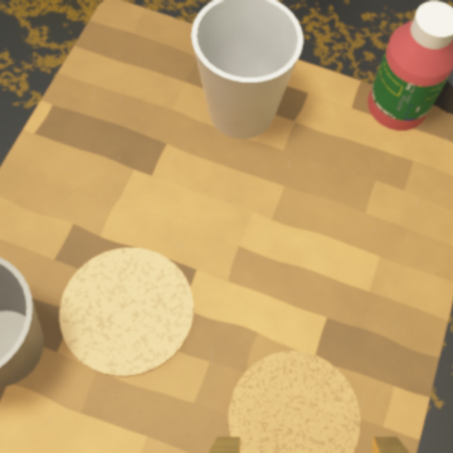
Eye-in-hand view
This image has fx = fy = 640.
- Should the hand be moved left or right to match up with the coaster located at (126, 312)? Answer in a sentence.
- The coaster located at (126, 312) is positioned to the gripper's left.
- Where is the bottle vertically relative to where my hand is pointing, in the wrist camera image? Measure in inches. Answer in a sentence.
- Viewed through the wrist-mounted camera, the bottle is displaced vertically from the gripper's boresight by 3.7 inches up.
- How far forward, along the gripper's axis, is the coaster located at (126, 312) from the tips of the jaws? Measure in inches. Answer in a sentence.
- In the pointing direction, the distance still to close between the jaws and the coaster located at (126, 312) is 10.9 inches.
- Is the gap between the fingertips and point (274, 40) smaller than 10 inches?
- nope
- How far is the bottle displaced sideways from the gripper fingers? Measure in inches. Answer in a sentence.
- To line the gripper up with the bottle, it needs to move 3.8 inches right.
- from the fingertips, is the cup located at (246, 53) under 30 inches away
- yep
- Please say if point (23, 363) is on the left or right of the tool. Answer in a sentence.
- To reach point (23, 363), the hand has to go left.
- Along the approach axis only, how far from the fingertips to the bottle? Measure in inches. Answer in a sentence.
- Projected onto the approach axis, the distance from the fingertips to the bottle comes to 13.0 inches.
